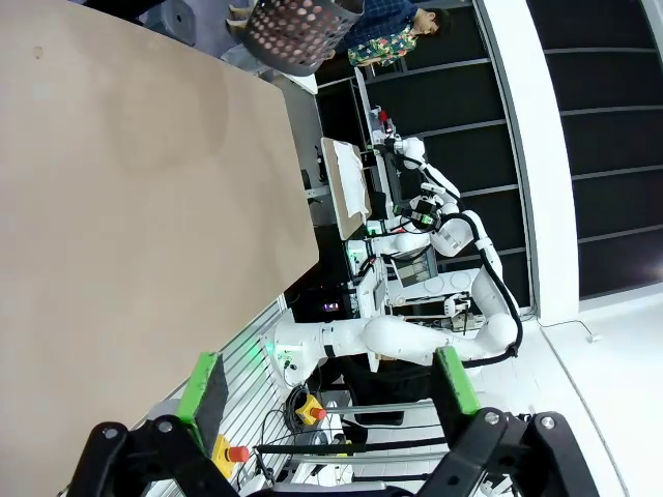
Prompt: Is the spot at pixel column 106, row 176 farther from the camera than the spot at pixel column 32, row 212? Reply YES or NO.
Response: YES

Prompt: What's the distance from my viewpoint to the spot at pixel column 249, row 188?
Response: About 84.6 cm

Prompt: What distance is the spot at pixel column 581, row 184 from the camera at?
Response: About 375.6 cm

Prompt: What's the as-the-crow-flies distance from the spot at pixel column 531, row 373 to the spot at pixel column 106, row 176?
Response: About 402.4 cm

Prompt: Compute the norm of the vector from the spot at pixel column 249, row 188 to the spot at pixel column 32, row 212.
Response: About 55.7 cm

Prompt: Which is farther from the spot the photo was taken from, the spot at pixel column 531, row 373 or the spot at pixel column 531, row 204?
Response: The spot at pixel column 531, row 204

Prompt: What's the range from the camera to the spot at pixel column 224, row 192?
Response: About 73.6 cm

Prompt: What is the Euclidean distance between the spot at pixel column 224, row 192 and the spot at pixel column 531, row 204?
Response: About 416.7 cm

